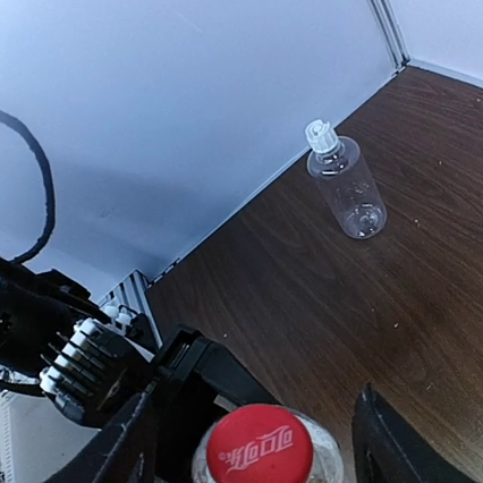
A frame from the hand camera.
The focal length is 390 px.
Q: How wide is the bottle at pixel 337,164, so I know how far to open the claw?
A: 6.4cm
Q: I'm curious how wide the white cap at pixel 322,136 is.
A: 3.1cm
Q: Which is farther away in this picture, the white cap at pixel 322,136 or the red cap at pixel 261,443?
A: the white cap
